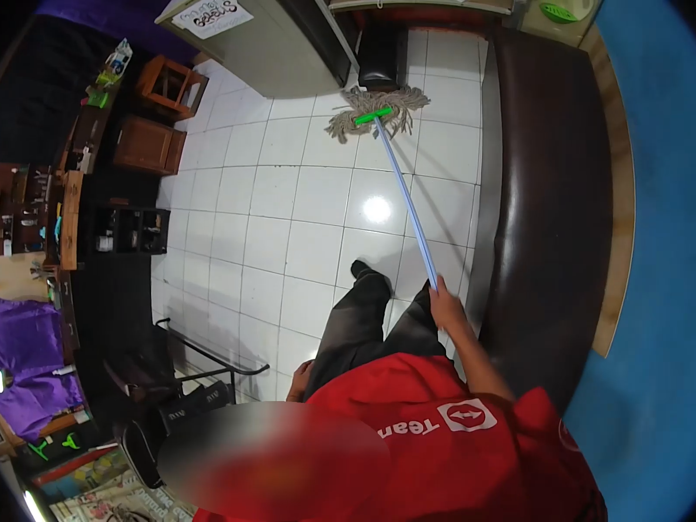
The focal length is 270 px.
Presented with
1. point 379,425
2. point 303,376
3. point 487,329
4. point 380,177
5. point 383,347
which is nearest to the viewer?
point 379,425

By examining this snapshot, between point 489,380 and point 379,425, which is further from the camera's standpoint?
point 489,380

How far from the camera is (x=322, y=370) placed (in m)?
0.522

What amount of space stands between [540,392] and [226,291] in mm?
1714

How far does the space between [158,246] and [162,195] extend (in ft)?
1.629

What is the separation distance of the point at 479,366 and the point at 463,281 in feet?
2.757

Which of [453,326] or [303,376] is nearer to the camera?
[453,326]

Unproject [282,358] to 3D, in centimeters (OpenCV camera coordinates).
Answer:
(-38.7, 57.1, 146.6)

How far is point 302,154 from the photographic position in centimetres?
139.1

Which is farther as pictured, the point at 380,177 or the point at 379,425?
the point at 380,177

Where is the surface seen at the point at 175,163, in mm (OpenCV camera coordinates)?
(-1406, -797, 1736)

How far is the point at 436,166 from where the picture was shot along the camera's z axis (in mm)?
1162

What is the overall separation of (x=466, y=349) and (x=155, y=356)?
5.976ft

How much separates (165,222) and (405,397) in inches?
86.08

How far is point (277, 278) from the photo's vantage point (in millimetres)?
1469

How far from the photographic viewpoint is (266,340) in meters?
1.521

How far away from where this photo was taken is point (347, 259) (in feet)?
4.321

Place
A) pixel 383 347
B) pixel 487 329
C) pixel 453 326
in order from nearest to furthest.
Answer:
pixel 453 326 < pixel 383 347 < pixel 487 329

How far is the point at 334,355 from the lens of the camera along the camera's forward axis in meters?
0.544

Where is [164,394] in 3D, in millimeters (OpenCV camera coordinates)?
(-876, 621, 930)

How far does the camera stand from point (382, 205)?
1.270 meters

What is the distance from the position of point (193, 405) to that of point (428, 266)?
3.934 ft

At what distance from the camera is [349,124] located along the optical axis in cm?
128.2
